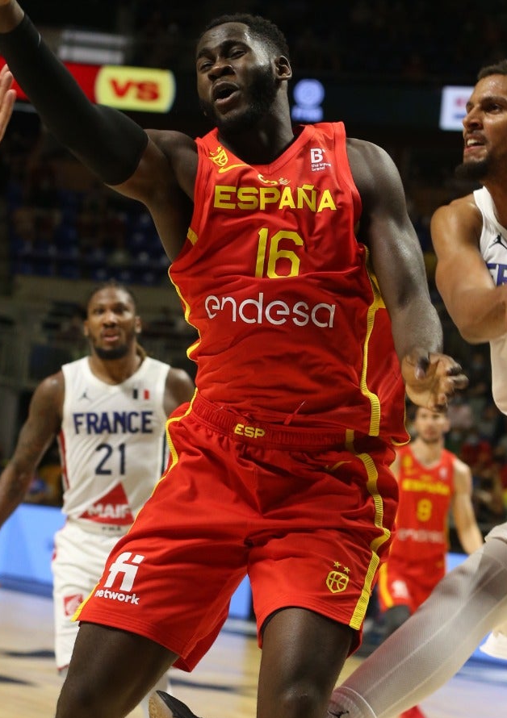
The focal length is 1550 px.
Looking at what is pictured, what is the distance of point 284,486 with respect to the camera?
147 inches

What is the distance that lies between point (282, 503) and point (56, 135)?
103 cm

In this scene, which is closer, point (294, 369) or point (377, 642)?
point (294, 369)

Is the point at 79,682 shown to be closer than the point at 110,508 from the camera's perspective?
Yes

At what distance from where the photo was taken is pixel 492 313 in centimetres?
377

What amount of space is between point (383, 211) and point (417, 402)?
615 mm

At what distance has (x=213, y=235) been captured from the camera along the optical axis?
384 centimetres

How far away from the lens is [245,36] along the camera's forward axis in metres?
3.96

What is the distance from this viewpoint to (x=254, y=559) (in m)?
3.70

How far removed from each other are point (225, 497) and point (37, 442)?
3442 mm

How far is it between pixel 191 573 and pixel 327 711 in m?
0.46

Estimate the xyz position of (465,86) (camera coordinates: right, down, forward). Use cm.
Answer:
(300, -385, 2200)

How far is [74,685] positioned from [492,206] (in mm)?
1771

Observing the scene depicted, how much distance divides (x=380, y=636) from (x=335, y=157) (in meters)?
9.96

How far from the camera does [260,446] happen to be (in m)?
3.75

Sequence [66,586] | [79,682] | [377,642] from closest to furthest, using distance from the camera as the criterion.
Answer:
[79,682]
[66,586]
[377,642]

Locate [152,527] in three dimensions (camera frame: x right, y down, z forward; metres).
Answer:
(-0.24, 0.40, 3.73)

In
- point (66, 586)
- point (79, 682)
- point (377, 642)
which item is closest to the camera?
point (79, 682)

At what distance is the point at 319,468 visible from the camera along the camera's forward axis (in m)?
3.77

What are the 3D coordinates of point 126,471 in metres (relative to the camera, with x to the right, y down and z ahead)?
(-0.57, 0.50, 6.96)

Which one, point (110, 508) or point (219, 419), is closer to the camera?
point (219, 419)

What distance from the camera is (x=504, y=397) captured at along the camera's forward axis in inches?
170

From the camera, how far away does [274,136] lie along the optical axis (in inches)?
158
